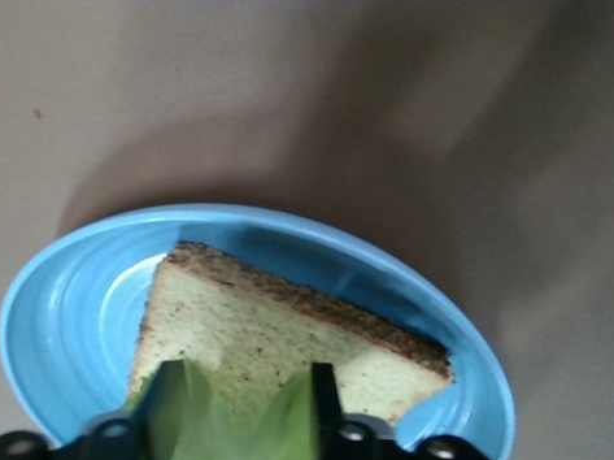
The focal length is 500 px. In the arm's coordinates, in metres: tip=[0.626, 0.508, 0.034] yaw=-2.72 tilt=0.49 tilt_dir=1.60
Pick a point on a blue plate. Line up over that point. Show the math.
Blue plate: at (73, 307)
Spot straight below the gripper: (263, 343)
Gap right in the image ≈ -0.077 m
Gap up in the image ≈ 0.001 m
Image right, in the arm's axes = (cos(yaw), sin(yaw)) = (cos(-2.72), sin(-2.72)) = (-0.912, -0.409)
Image up, in the arm's axes = (-sin(yaw), cos(yaw)) = (0.409, -0.912)
Move = gap right · image right + gap up · image up = -0.077 · (-0.912, -0.409) + 0.001 · (0.409, -0.912) = (0.071, 0.031) m
Goal = tip + move = (0.626, 0.508) + (0.071, 0.031) = (0.697, 0.539) m
Distance to move = √(0.071² + 0.031²) = 0.077 m
Lined up before the move (within 0.02 m)? 0.077 ≥ 0.02, so no
